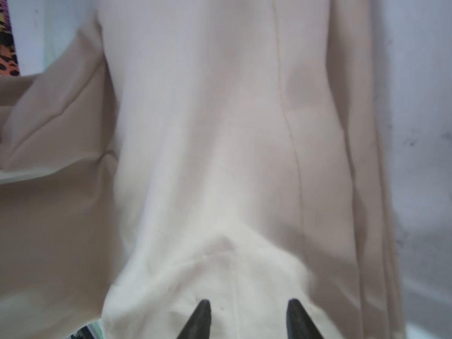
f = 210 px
How far should you strafe to line up with the beige garment at (202,211)?
(1) left by 1.0 inches
(2) right by 1.0 inches
1

Going 4 inches along the direction the fingers point: short of the beige garment at (202,211) still?
(1) Yes
(2) No
2

